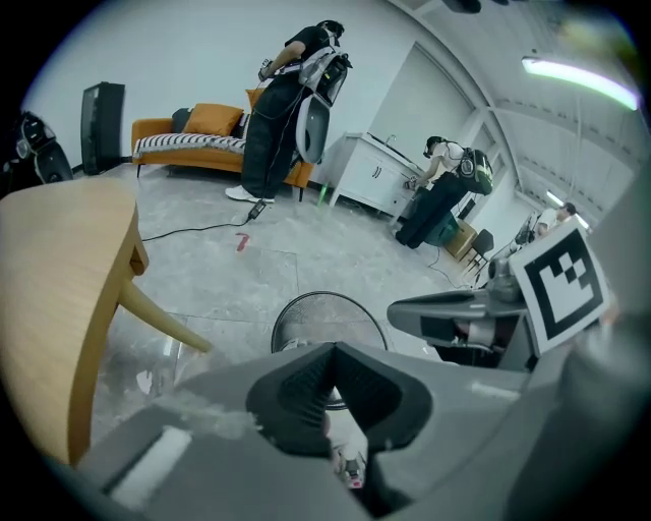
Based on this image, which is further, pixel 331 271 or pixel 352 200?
pixel 352 200

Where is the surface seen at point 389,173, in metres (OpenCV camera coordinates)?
(0.618, -0.960, 1.379)

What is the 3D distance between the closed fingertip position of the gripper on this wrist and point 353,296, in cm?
63.0

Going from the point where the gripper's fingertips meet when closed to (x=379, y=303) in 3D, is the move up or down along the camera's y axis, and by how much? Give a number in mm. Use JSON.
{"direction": "down", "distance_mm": 137}

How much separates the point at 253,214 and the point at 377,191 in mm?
1302

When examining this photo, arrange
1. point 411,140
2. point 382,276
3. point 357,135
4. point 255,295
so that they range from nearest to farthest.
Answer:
point 255,295 < point 382,276 < point 357,135 < point 411,140

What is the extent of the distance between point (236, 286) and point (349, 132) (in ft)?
6.124

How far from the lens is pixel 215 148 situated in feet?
2.619

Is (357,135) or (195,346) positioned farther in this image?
(357,135)

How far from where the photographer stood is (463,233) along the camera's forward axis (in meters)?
2.213

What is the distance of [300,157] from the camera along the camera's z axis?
3.448 feet

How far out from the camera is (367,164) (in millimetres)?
1292

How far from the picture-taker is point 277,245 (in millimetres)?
778

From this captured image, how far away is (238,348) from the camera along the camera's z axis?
1.268ft

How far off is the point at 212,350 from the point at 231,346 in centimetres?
5.9

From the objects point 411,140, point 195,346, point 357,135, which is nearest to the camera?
point 195,346

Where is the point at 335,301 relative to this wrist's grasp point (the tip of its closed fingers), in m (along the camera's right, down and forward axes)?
(0.006, 0.028, 0.239)

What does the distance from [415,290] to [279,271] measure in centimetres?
89.8

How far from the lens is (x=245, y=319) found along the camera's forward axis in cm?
45.8

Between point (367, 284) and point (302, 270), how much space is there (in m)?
0.366

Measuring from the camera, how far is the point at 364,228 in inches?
56.48

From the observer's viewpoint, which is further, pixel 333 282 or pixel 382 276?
pixel 382 276

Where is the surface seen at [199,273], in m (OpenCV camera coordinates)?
(-0.499, 0.025, 0.492)

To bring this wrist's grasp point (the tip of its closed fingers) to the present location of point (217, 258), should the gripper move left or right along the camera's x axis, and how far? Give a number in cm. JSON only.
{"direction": "left", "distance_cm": 48.4}

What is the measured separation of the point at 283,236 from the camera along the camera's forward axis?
85.4cm

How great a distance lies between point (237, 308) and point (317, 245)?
22.73 inches

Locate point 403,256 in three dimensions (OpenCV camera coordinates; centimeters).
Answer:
(67.3, -8.8, 131.0)
